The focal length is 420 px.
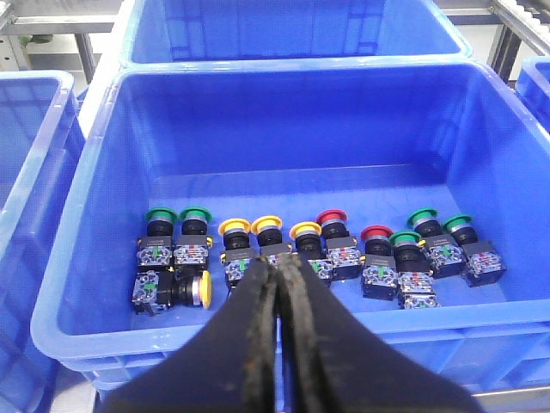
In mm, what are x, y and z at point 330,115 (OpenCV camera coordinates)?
(69, -90, 527)

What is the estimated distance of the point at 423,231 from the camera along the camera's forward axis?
19.27 inches

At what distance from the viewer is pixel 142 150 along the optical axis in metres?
0.517

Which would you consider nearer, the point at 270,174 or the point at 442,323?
the point at 442,323

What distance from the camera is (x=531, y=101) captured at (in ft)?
1.587

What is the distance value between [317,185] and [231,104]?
0.161m

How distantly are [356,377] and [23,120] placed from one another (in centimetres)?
53.4

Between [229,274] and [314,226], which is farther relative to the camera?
[314,226]

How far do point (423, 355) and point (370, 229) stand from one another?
0.185 meters

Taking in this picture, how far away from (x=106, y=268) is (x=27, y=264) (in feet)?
0.196

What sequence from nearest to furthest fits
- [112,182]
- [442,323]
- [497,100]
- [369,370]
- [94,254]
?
1. [369,370]
2. [442,323]
3. [94,254]
4. [112,182]
5. [497,100]

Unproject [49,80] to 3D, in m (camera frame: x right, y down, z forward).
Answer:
(-0.243, -0.115, 0.457)

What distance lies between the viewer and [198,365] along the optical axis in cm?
6.4

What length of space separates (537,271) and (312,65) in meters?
0.312

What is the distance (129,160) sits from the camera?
462mm

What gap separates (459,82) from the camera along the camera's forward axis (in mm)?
506

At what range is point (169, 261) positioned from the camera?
1.470 ft

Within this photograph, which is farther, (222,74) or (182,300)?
(222,74)

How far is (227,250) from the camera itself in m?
0.458

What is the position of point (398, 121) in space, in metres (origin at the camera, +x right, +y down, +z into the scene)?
(0.158, -0.085, 0.546)

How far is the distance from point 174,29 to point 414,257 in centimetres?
56.9

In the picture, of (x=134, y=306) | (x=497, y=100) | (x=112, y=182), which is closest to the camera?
(x=112, y=182)

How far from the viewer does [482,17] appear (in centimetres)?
110.7
